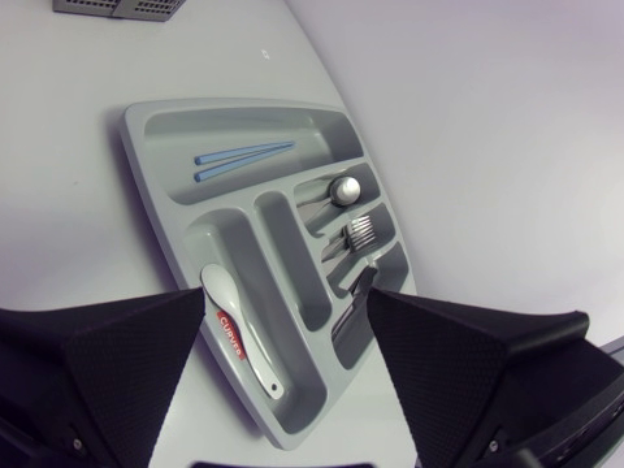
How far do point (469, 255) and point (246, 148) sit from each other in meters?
0.598

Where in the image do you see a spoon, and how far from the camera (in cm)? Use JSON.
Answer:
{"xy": [343, 191], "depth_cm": 42.1}

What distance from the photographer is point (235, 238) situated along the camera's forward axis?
224 millimetres

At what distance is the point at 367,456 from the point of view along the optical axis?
321mm

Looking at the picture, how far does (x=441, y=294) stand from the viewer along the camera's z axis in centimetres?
71.9

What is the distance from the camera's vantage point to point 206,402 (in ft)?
0.592

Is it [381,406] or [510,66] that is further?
[510,66]

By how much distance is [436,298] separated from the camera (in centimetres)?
72.9

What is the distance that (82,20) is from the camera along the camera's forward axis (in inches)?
5.90

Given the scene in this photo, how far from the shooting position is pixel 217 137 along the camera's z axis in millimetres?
264

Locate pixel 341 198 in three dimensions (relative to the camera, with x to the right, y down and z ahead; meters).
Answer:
(0.042, -0.051, 0.423)

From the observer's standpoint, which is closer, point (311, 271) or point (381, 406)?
point (311, 271)

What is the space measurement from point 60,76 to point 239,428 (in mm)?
309

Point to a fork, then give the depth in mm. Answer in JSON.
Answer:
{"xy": [360, 233], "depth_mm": 437}

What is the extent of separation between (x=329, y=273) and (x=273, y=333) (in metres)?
0.133

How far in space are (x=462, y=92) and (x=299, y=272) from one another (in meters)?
0.541

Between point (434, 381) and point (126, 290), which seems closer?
point (434, 381)

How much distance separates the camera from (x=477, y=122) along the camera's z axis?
1.758 feet

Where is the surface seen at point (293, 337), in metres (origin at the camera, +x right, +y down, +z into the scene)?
(-0.015, 0.085, 0.233)
